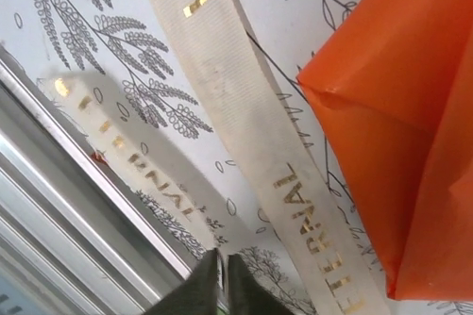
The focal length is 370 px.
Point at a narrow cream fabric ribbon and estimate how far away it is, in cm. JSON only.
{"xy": [204, 30], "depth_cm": 11.1}
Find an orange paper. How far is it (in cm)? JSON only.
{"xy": [416, 86], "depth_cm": 8.7}
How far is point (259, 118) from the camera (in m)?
0.122
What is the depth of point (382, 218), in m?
0.122
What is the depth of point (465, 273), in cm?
11.4
